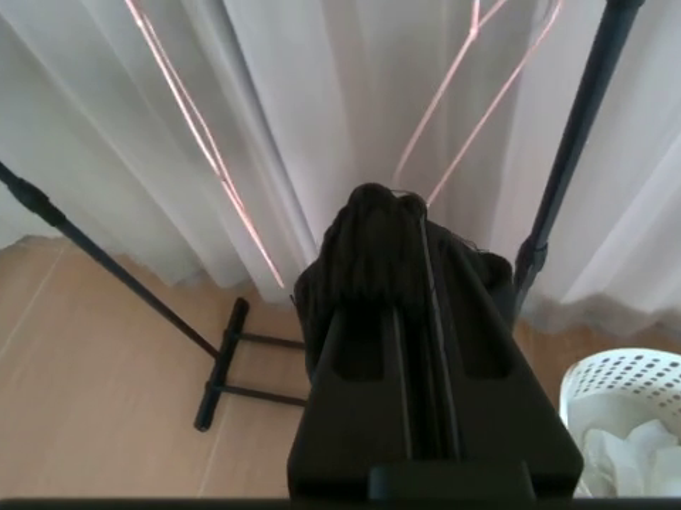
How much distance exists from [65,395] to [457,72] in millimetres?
1461

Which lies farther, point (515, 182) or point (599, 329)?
point (599, 329)

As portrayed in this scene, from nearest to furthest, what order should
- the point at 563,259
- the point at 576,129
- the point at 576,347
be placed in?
1. the point at 576,129
2. the point at 563,259
3. the point at 576,347

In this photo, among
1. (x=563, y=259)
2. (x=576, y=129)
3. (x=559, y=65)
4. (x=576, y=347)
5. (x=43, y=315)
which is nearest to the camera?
(x=576, y=129)

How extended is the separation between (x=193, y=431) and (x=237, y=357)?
236 millimetres

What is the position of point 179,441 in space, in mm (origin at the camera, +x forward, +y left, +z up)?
(1329, 451, -526)

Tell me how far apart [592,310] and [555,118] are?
0.787 metres

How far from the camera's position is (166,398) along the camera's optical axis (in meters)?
1.406

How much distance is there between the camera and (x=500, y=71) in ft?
2.013

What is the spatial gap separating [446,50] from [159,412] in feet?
4.128

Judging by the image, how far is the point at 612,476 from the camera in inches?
40.70

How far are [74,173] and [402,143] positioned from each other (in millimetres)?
810

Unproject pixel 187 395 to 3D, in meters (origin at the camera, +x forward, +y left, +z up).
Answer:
(1.402, 0.450, -0.420)

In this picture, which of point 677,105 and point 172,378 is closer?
point 677,105

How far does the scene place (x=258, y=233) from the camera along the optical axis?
3.862 feet

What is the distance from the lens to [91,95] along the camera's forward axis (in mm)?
865

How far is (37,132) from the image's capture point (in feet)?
3.321

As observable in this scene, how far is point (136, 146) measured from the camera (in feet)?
3.190

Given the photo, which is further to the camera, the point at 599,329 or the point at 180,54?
the point at 599,329

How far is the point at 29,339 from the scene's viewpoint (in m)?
1.598

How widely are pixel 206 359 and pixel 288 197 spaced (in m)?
0.748

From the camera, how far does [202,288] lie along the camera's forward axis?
159.8 centimetres

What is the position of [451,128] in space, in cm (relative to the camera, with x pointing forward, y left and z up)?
(76.6, -18.8, 21.3)
